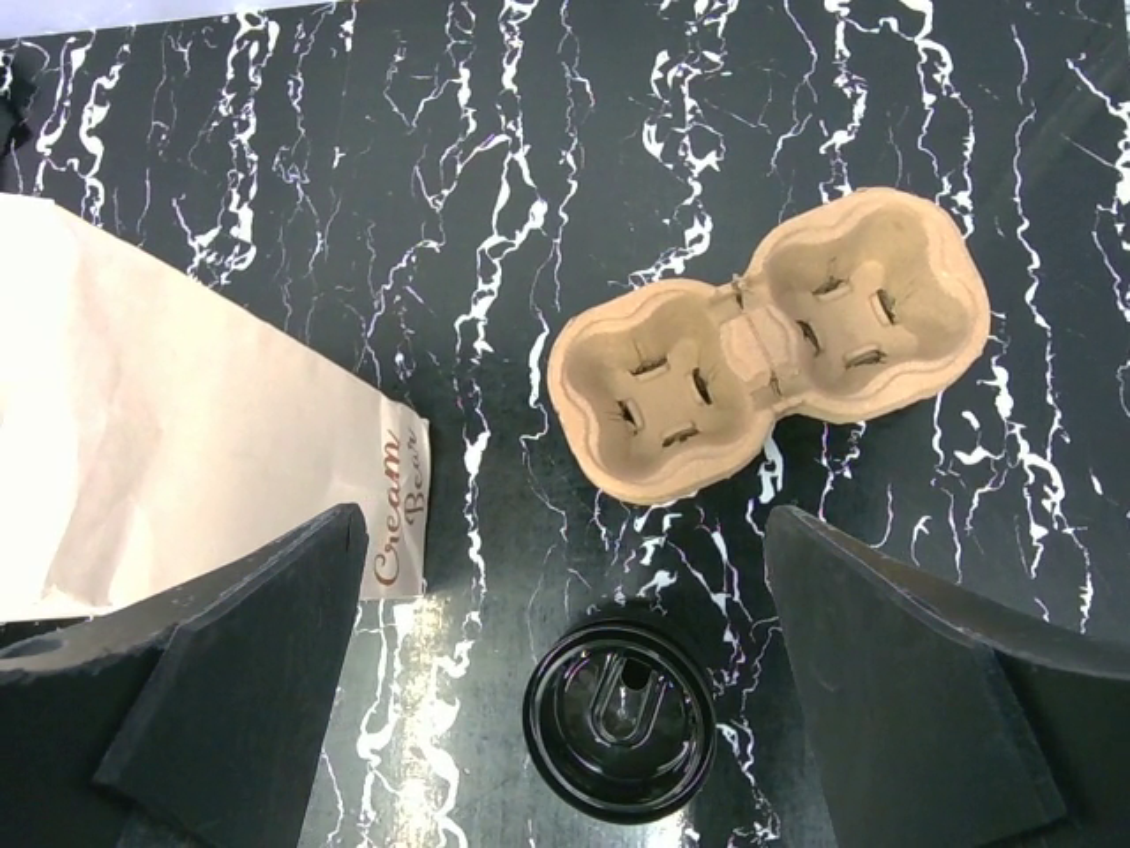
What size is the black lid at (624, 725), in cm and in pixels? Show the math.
Actual size ≈ 8.9 cm
Endpoints: (551, 652), (695, 796)
Size in the image = √((695 − 551)² + (796 − 652)²) = 204 px
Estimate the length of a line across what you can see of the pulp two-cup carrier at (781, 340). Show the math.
Actual size ≈ 21.5 cm
Endpoints: (564, 431), (971, 261)
Size in the image = √((971 − 564)² + (431 − 261)²) = 441 px
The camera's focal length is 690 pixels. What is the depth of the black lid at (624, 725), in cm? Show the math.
Distance from the camera = focal length × actual size / size in the image = 690 × 8.9 / 204 = 30.1 cm
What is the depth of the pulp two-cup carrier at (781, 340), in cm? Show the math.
Distance from the camera = focal length × actual size / size in the image = 690 × 21.5 / 441 = 33.6 cm
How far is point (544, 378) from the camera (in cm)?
43.5
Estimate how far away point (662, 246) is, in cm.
43.6
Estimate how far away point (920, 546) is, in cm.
37.6
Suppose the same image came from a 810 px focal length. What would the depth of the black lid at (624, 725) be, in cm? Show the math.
Distance from the camera = focal length × actual size / size in the image = 810 × 8.9 / 204 = 35.3 cm
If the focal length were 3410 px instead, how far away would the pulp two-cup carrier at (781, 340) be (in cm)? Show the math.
Distance from the camera = focal length × actual size / size in the image = 3410 × 21.5 / 441 = 166.2 cm
